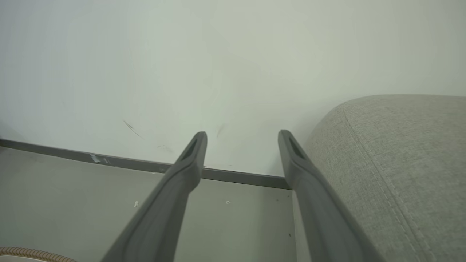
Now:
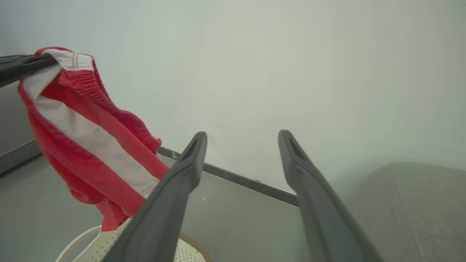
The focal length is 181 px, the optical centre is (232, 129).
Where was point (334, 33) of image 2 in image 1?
out of view
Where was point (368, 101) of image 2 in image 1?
[301, 24]
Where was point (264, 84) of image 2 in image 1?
[167, 25]
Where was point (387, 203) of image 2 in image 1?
[342, 149]
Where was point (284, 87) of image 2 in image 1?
[194, 24]
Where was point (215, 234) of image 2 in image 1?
hidden
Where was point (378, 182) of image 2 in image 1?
[327, 126]
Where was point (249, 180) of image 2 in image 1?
hidden
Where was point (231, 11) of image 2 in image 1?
out of view
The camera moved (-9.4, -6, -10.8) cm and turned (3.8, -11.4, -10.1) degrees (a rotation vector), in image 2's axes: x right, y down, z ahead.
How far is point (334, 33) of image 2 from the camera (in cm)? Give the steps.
Match in image 1: out of view, so can't triangulate
Depth by eye ≈ 33.1 cm
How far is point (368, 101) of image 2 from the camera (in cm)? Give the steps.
Match in image 1: (301, 24)
Lens distortion: small
Without the rotation = (301, 24) rotated by (-3.8, 11.4, 10.1) degrees = (361, 47)
Disparity in y = 47 - 101 = -54 px
Pixels from centre = 47 - 129 = -82 px
Depth = (focal length * move down - pixels from centre * move ahead) / disparity = (181 * (-6) - (-82) * (-10.8)) / (-54) = (-1086 - 885.6) / (-54) = -1971.6 / (-54) = 36.5 cm
